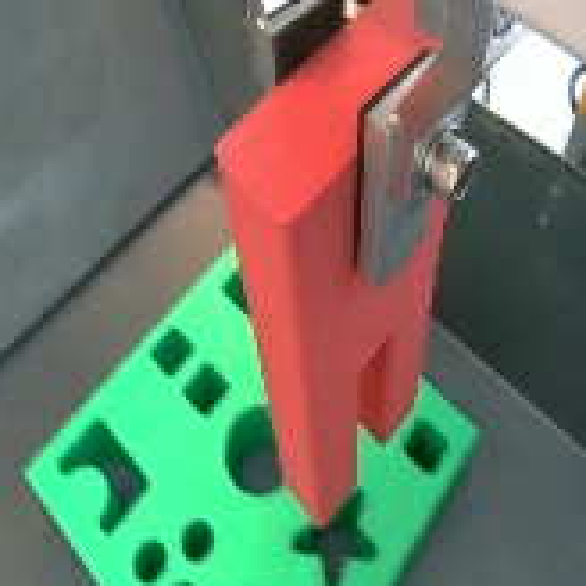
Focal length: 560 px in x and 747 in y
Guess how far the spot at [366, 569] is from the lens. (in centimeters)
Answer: Approximately 35.3 cm.
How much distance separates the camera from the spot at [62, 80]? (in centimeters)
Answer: 52.6 cm or so.
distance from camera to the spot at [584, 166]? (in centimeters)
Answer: That's 42.5 cm.
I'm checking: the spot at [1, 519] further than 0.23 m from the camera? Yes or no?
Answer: Yes
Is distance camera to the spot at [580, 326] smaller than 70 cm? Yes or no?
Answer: Yes
